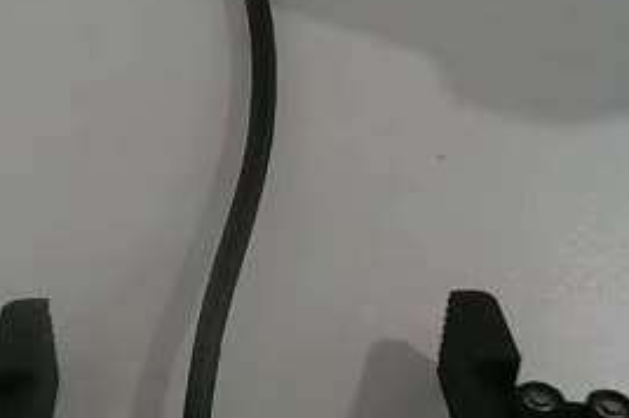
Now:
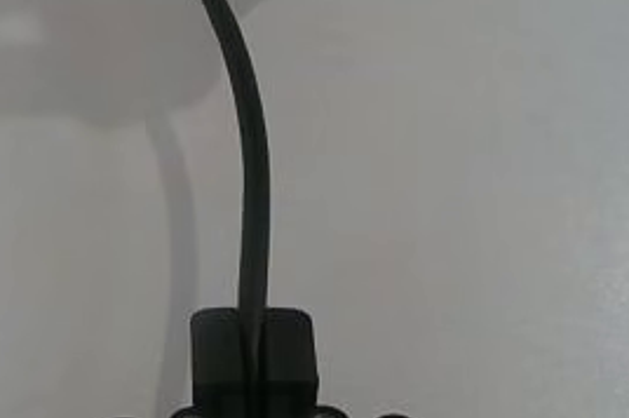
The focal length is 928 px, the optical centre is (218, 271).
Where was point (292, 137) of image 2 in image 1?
[489, 134]
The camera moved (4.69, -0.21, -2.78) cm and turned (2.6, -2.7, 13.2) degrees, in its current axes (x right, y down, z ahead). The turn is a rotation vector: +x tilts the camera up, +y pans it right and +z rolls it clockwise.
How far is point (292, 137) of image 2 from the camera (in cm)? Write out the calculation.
Match in image 1: (489, 134)
Lens distortion: small
Corrected for the turn = (489, 134) rotated by (-2.6, 2.7, -13.2) degrees = (500, 111)
Disparity in x = 500 - 292 = 208 px
Pixels from centre = 500 - 218 = 282 px
Depth = (focal length × move right - pixels from centre × move ahead) / disparity = (928 × 4.69 - 282 × (-2.78)) / 208 = (4352.32 - (-783.96)) / 208 = 5136.28 / 208 = 24.7 cm
